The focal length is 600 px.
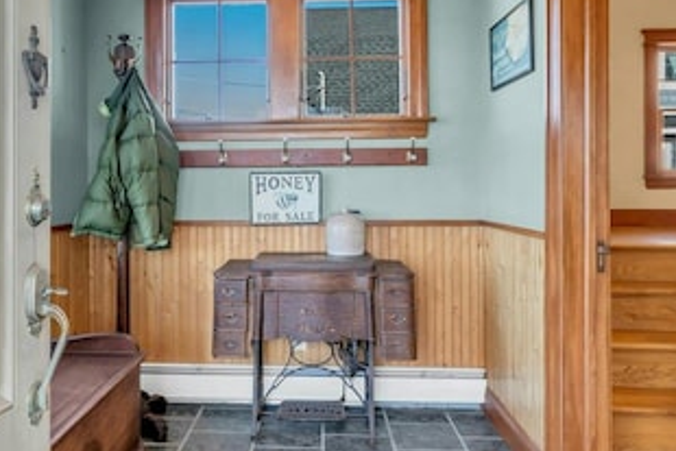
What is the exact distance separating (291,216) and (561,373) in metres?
1.60

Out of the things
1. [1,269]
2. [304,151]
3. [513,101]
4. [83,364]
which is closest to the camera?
[1,269]

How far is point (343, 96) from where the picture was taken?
3350 millimetres

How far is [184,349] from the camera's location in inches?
132

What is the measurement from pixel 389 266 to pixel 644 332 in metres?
1.20

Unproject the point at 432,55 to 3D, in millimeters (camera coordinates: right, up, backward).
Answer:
(510, 946, -3333)

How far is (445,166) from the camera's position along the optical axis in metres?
3.38

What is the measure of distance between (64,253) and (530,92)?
2374mm

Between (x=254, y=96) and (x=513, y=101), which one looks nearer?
(x=513, y=101)

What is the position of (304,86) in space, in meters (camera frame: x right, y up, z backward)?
(-0.20, 0.79, -3.33)

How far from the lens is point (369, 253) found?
3292 mm

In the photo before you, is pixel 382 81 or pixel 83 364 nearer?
pixel 83 364

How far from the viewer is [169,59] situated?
3.31m

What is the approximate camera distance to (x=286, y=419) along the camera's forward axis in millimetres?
3055

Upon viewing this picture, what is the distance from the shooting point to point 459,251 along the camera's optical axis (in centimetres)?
339

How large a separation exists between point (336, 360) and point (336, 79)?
155 centimetres

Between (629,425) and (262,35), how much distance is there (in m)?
2.58

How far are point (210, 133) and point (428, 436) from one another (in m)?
1.91

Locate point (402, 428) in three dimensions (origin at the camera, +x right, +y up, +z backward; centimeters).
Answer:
(30, -98, -307)

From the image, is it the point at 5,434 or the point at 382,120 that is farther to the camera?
the point at 382,120

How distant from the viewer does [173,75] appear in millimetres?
3326

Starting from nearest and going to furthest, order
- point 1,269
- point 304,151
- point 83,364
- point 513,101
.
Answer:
point 1,269 → point 83,364 → point 513,101 → point 304,151

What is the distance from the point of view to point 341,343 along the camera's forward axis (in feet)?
10.6
